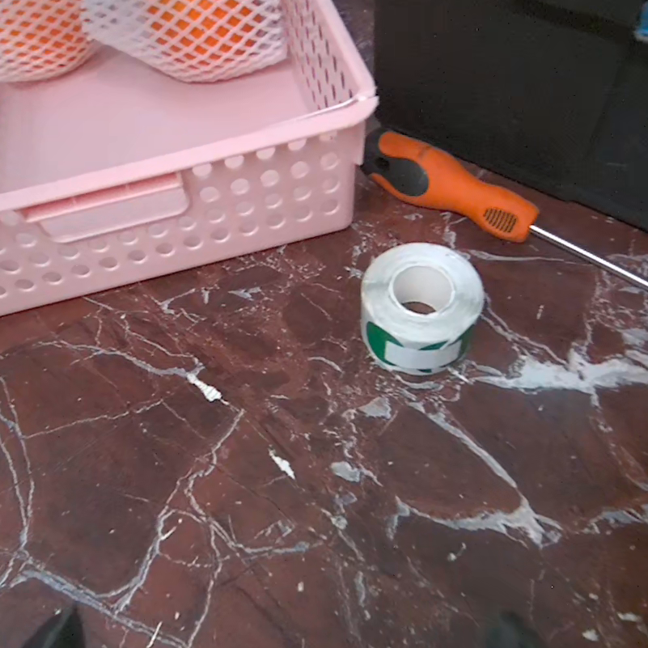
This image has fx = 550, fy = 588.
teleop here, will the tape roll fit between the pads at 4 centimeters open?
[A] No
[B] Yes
[A]
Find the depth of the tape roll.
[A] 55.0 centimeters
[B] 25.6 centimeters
[B]
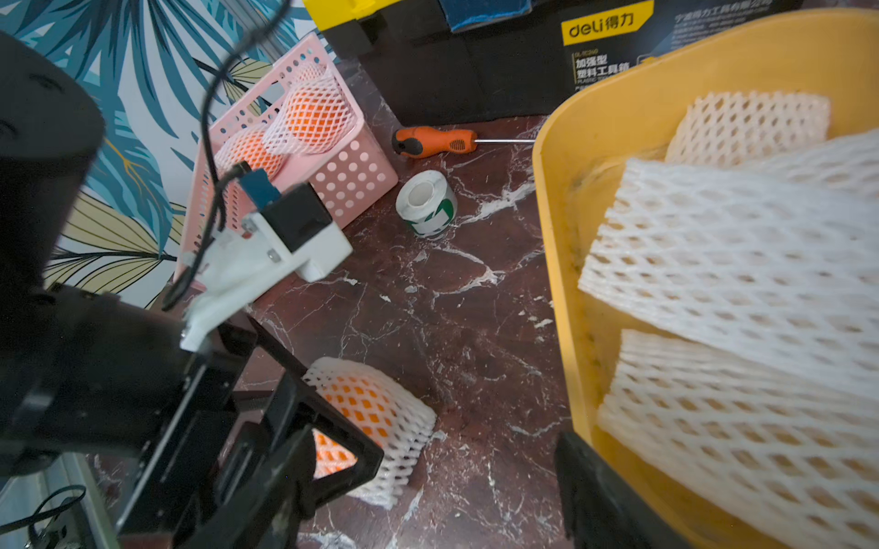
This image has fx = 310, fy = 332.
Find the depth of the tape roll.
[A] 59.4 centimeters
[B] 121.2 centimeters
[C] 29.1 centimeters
[C]
